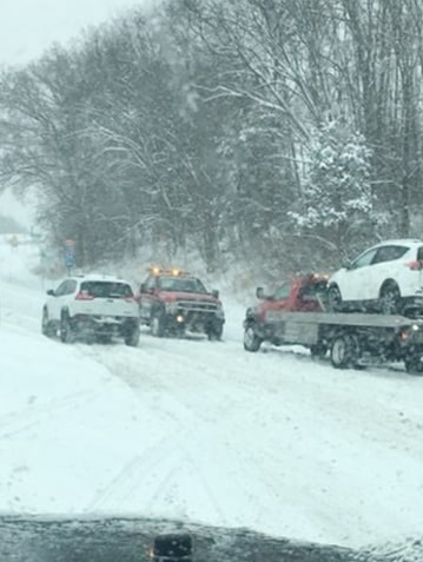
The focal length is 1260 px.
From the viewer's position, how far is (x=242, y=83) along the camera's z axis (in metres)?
8.50

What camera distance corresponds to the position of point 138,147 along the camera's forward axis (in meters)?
7.92

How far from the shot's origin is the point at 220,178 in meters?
8.90

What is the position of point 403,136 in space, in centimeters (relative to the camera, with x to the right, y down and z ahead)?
(130, -97, 863)

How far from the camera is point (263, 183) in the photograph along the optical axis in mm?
9188

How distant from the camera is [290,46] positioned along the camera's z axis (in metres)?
8.23

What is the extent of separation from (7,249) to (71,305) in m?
3.44

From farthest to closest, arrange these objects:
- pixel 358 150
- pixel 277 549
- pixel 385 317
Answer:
pixel 385 317, pixel 358 150, pixel 277 549

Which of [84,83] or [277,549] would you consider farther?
[84,83]

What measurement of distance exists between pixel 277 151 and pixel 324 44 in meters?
1.01

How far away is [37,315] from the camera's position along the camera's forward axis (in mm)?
10689

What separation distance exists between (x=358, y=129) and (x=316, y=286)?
2.27m

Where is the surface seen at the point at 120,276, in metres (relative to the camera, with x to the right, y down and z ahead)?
(-0.72, -0.04, 10.09)

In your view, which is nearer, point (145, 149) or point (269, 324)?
point (145, 149)

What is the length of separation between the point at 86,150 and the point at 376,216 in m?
2.88

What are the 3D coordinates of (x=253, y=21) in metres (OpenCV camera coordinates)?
(0.27, -1.63, 8.11)

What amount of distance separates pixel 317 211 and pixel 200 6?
2400 millimetres

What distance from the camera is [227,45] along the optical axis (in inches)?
318

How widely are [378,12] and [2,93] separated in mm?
2693

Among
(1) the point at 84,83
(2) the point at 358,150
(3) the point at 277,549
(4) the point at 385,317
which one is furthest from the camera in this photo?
(4) the point at 385,317

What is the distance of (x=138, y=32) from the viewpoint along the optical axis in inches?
291

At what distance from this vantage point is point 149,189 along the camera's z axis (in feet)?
27.7
